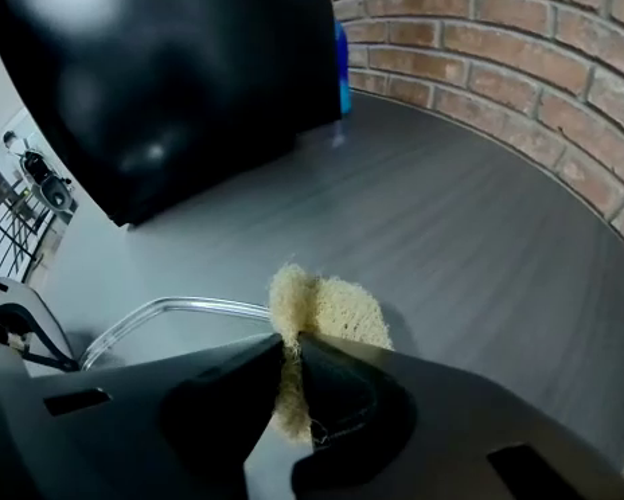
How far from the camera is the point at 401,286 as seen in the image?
14.8 cm

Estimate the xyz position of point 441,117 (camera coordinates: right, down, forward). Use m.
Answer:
(0.256, -0.247, 0.310)

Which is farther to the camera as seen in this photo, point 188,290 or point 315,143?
point 315,143

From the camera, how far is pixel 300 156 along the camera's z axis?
0.271 metres

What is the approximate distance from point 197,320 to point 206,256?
67 mm

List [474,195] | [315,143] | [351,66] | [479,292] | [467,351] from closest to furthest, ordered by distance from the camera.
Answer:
1. [467,351]
2. [479,292]
3. [474,195]
4. [315,143]
5. [351,66]

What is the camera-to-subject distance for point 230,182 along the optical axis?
0.258 m

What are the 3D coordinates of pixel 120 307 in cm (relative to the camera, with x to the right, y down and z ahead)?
(-20.1, 6.6, 16.0)

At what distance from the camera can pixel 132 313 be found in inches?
5.84

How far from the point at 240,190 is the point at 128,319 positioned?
0.194m

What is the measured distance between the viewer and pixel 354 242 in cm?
17.7

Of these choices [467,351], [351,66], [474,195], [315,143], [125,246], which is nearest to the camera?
[467,351]

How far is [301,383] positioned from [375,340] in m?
0.051

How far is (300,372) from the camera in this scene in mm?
109

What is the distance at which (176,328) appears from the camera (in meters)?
0.145

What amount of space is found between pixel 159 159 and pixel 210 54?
0.460ft

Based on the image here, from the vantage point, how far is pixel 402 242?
0.170 m

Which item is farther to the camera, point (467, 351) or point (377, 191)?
point (377, 191)

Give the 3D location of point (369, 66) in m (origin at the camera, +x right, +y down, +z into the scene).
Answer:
(0.147, -0.432, 0.368)

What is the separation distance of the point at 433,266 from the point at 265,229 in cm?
15.6

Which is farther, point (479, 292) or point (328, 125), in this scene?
point (328, 125)

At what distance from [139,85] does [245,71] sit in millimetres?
121

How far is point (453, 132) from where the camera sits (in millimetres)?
275
